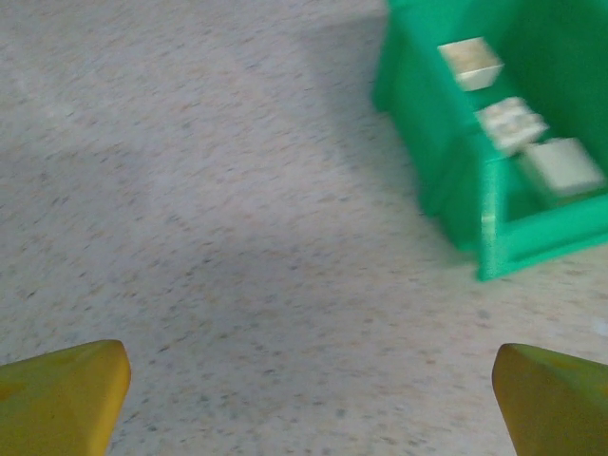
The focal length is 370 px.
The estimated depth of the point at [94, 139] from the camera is 27 cm.
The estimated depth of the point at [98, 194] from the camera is 25 cm.
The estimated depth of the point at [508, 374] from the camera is 9 cm.
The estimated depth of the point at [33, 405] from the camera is 6 cm.
